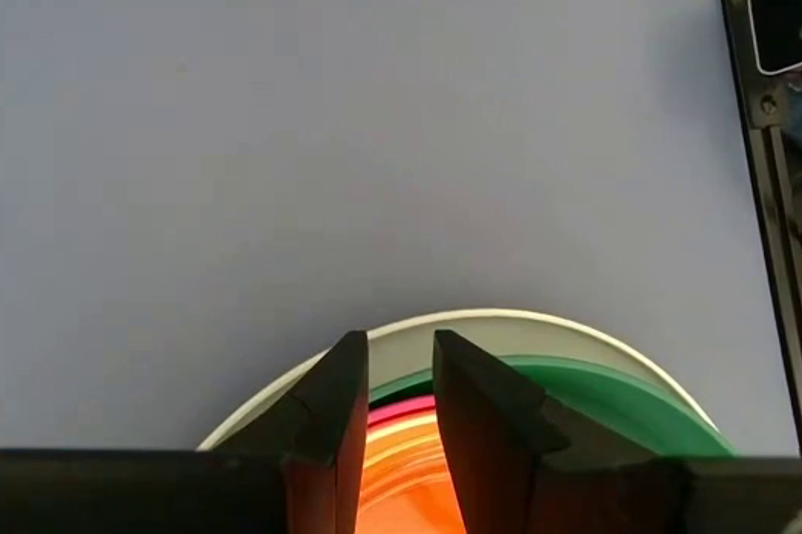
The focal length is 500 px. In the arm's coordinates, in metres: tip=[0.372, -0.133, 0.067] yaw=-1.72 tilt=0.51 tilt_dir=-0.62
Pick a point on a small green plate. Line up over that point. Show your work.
Small green plate: at (620, 401)
Spot straight below the gripper: (329, 336)
Gap right in the image: about 0.100 m
Gap up in the image: about -0.023 m
Image right, in the arm's axes = (cos(yaw), sin(yaw)) = (cos(-1.72), sin(-1.72)) = (-0.149, -0.989)
Image up, in the arm's axes = (-sin(yaw), cos(yaw)) = (0.989, -0.149)
Move = gap right * image right + gap up * image up = 0.100 * (-0.149, -0.989) + (-0.023) * (0.989, -0.149) = (-0.038, -0.095) m
Target = tip + move = (0.372, -0.133) + (-0.038, -0.095) = (0.334, -0.228) m
Length of the move = sqrt((-0.038)^2 + (-0.095)^2) = 0.102 m
Already lined up (within 0.02 m)? 0.102 >= 0.02, so no
